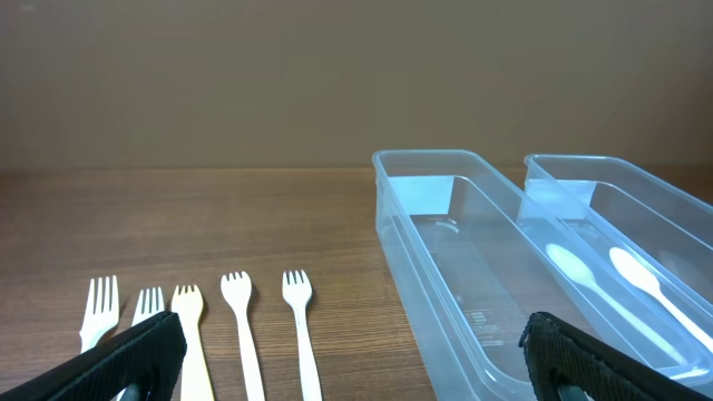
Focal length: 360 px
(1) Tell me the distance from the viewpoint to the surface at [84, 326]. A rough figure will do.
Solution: 31 centimeters
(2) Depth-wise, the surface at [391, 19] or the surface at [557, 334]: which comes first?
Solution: the surface at [557, 334]
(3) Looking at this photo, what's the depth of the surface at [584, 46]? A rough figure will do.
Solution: 58 centimeters
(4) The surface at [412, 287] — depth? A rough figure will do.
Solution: 32 centimeters
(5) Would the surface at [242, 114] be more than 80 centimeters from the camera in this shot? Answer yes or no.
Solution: no
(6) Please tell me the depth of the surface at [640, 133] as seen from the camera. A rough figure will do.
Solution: 68 centimeters
